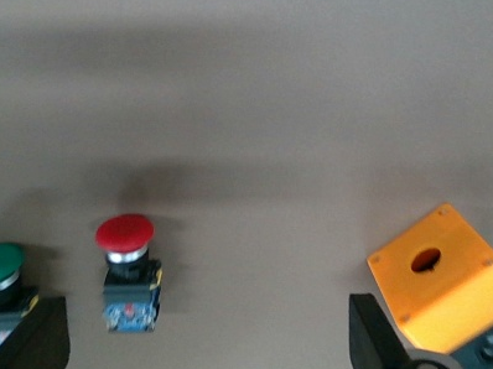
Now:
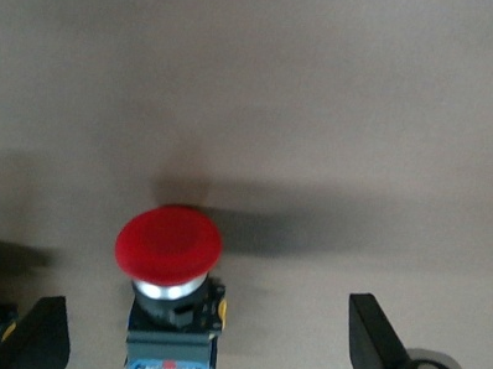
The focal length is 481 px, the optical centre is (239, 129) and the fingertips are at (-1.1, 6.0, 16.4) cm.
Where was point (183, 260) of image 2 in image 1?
[134, 238]
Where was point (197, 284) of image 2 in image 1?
[142, 252]
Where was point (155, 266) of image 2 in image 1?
[118, 242]
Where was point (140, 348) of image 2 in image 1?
[111, 297]
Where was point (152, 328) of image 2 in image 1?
[117, 283]
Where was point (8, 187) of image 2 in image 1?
[34, 209]
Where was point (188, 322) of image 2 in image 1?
[136, 276]
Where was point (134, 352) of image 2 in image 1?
[108, 300]
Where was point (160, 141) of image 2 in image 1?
[120, 177]
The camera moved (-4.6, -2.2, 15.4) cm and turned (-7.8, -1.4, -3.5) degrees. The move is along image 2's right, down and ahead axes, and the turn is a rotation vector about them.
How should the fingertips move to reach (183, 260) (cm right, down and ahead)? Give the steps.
In image 1: (134, 238)
Lens distortion: small
Without the rotation = (134, 238) rotated by (7.8, 1.4, 3.5) degrees = (144, 164)
Parallax in y = 164 − 260 = -96 px
Pixels from centre = 164 − 129 = 35 px
Depth = (focal length × move down − pixels from centre × move ahead) / parallax = (481 × (-2.2) − 35 × 15.4) / (-96) = (-1058.2 − 539) / (-96) = -1597.2 / (-96) = 16.6 cm
Right of the camera = (x − centre x) × depth / focal length = (183 − 239) × 16.6 / 481 = -1.9 cm
Down from the camera = (y − centre y) × depth / focal length = (260 − 129) × 16.6 / 481 = 4.5 cm
Offset = (right, down, depth) − fingertips = (-1.9, 4.5, 16.6) − (-1.1, 6.0, 16.4) = (-0.8, -1.5, 0.2) cm
Is that point where the fingertips would close? maybe
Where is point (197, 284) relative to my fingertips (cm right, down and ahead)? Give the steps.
In image 1: (142, 252)
Lens distortion: small
Without the rotation = (142, 252) rotated by (7.8, 1.4, 3.5) degrees = (151, 178)
Parallax in y = 178 − 284 = -106 px
Pixels from centre = 178 − 129 = 49 px
Depth = (focal length × move down − pixels from centre × move ahead) / parallax = (481 × (-2.2) − 49 × 15.4) / (-106) = (-1058.2 − 754.6) / (-106) = -1812.8 / (-106) = 17.1 cm
Right of the camera = (x − centre x) × depth / focal length = (197 − 239) × 17.1 / 481 = -1.5 cm
Down from the camera = (y − centre y) × depth / focal length = (284 − 129) × 17.1 / 481 = 5.5 cm
Offset = (right, down, depth) − fingertips = (-1.5, 5.5, 17.1) − (-1.1, 6.0, 16.4) = (-0.4, -0.5, 0.7) cm
Is that point where the fingertips would close? maybe
